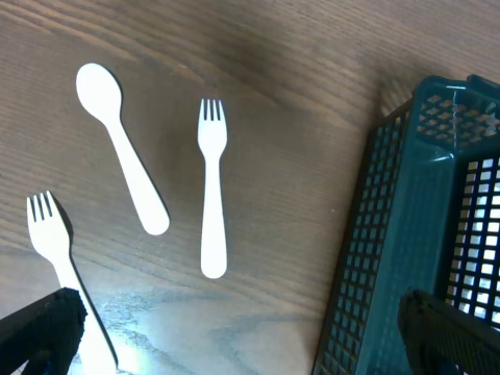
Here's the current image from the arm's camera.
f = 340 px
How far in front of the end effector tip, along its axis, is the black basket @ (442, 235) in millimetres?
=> 211mm
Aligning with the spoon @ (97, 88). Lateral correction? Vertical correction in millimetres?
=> 123mm to the left, then 22mm up
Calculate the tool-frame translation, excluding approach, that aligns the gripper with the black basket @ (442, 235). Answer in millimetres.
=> 205mm to the right, then 119mm down
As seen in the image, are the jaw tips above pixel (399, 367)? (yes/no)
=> Yes
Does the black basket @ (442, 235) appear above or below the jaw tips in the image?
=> Above
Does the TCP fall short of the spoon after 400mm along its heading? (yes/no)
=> No
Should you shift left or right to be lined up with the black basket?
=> Right
